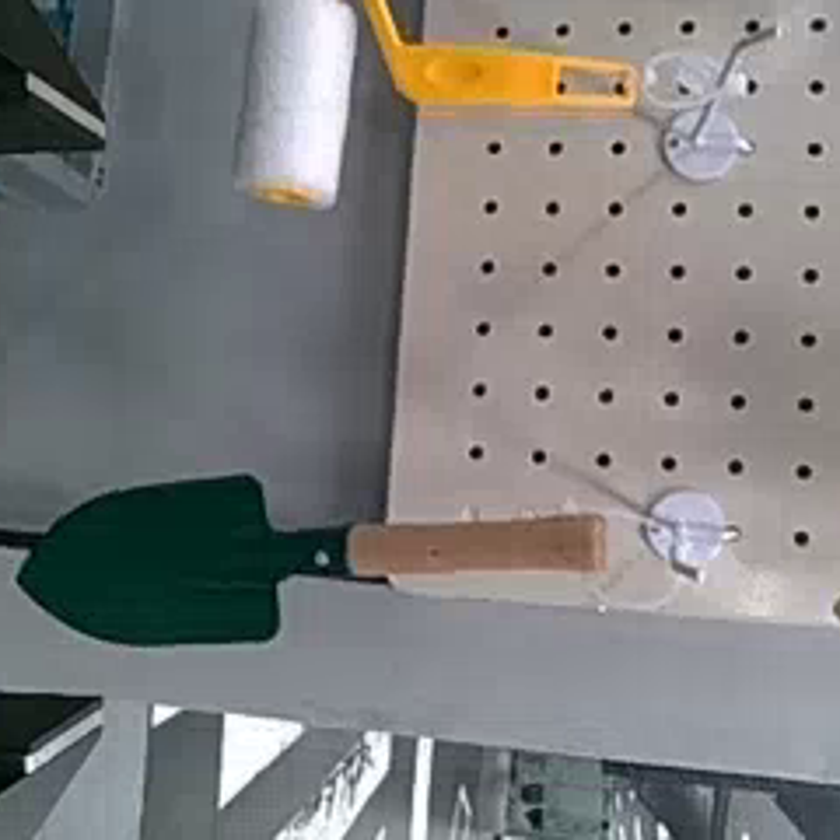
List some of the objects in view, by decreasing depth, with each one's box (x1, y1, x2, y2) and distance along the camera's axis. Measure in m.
- clear plastic hook: [644, 52, 721, 112]; 0.348 m
- white paint roller: [234, 0, 357, 210]; 0.291 m

